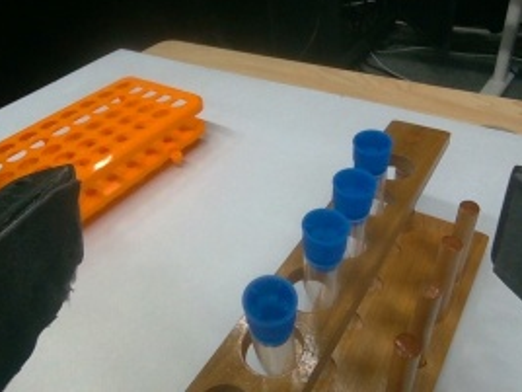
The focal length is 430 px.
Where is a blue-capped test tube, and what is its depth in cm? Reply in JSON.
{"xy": [324, 225], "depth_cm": 15.1}
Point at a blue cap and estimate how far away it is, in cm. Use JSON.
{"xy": [269, 297], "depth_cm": 13.0}
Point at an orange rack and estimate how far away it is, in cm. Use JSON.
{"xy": [127, 129], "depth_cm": 37.7}
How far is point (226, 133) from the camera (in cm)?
43.8
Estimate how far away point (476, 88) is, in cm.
165.6
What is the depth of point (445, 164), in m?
0.352
